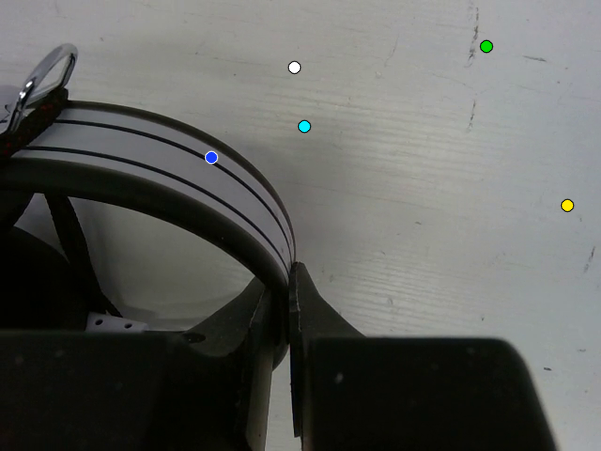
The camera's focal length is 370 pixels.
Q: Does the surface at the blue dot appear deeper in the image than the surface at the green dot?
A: no
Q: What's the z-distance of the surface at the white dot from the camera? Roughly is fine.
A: 19 cm
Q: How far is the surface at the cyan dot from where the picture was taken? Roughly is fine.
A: 19 cm
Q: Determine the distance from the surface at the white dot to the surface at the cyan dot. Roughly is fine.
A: 3 cm
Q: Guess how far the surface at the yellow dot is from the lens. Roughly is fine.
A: 19 cm
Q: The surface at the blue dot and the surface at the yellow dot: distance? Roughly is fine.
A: 19 cm
